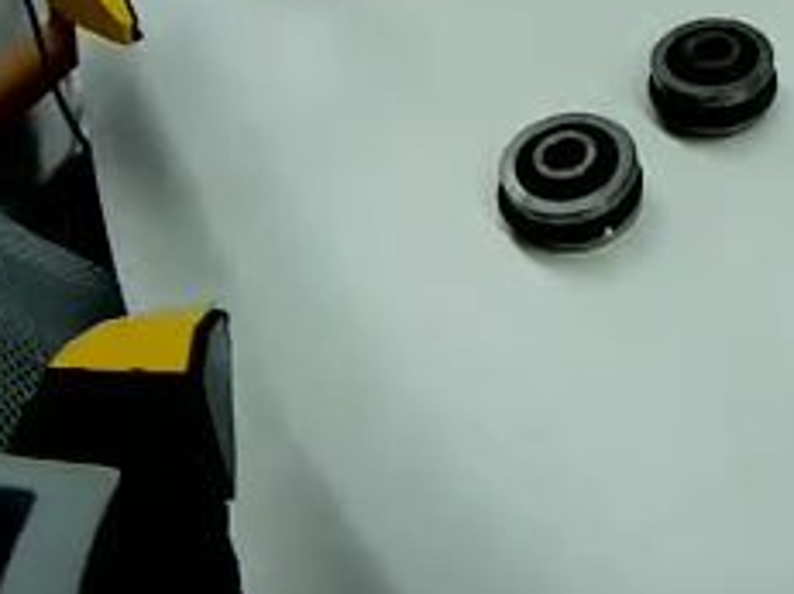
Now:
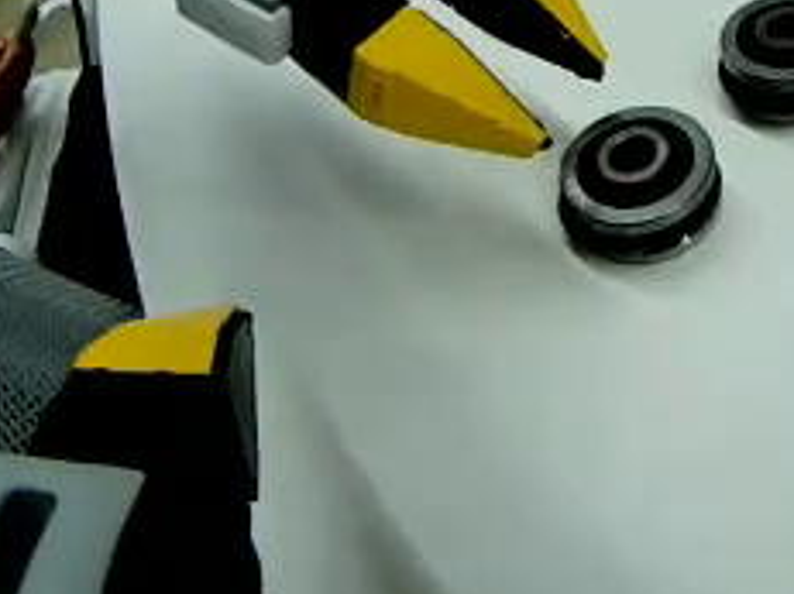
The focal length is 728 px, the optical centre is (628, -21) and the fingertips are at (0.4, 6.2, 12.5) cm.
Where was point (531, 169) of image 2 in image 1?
[471, 162]
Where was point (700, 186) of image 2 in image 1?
[623, 185]
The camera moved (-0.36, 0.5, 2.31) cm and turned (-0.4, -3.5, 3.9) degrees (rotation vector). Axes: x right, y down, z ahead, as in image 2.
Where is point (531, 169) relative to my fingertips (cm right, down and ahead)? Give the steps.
In image 1: (471, 162)
Lens distortion: small
Without the rotation = (471, 162) rotated by (0.4, 3.5, -3.9) degrees = (530, 163)
Shift in y = 163 − 169 = -6 px, too small to triangulate
Estimated depth ≈ 21.3 cm
Right of the camera ≈ -2.9 cm
Down from the camera ≈ 5.8 cm
Offset = (right, down, depth) − fingertips = (-2.9, 5.8, 21.3) − (0.4, 6.2, 12.5) = (-3.3, -0.4, 8.8) cm
Would closing now pinch that exact spot? no
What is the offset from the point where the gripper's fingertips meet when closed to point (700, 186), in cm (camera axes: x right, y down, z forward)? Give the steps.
In image 1: (623, 185)
Lens distortion: too large to triangulate
Estimated depth ≈ 17.4 cm
Right of the camera ≈ 1.8 cm
Down from the camera ≈ 5.1 cm
Offset = (right, down, depth) − fingertips = (1.8, 5.1, 17.4) − (0.4, 6.2, 12.5) = (1.4, -1.1, 4.9) cm
Would closing now pinch that exact spot? no
